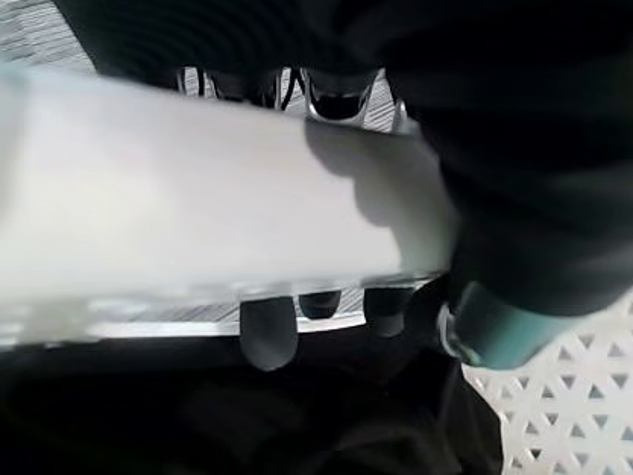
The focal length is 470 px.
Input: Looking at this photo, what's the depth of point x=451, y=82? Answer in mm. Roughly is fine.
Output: 55
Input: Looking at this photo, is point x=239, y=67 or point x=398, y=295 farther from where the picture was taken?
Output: point x=398, y=295
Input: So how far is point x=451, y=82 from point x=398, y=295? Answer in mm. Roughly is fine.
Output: 58
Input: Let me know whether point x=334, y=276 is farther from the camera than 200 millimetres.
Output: no
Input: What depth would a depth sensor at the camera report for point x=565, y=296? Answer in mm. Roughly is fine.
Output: 73
